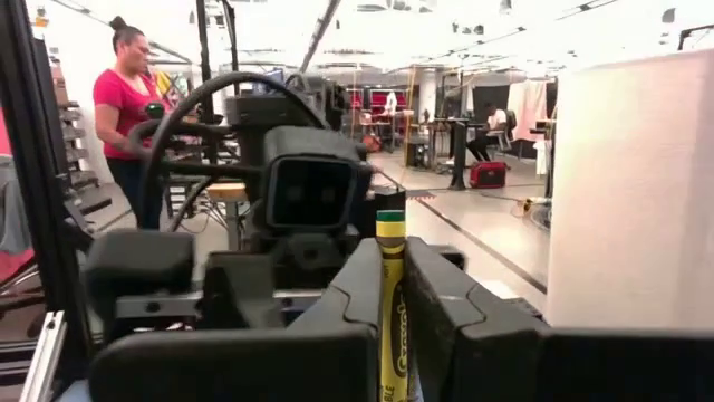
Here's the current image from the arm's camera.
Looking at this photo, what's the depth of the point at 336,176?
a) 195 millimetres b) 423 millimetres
a) 195 millimetres
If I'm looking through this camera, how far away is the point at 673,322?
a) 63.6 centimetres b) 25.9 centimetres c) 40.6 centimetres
b) 25.9 centimetres
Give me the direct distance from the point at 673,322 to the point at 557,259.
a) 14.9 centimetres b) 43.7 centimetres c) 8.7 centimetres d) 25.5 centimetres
c) 8.7 centimetres
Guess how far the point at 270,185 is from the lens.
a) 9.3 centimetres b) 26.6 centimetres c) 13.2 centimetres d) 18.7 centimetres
d) 18.7 centimetres
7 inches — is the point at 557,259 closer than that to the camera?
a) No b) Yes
a) No
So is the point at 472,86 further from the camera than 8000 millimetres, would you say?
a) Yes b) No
b) No
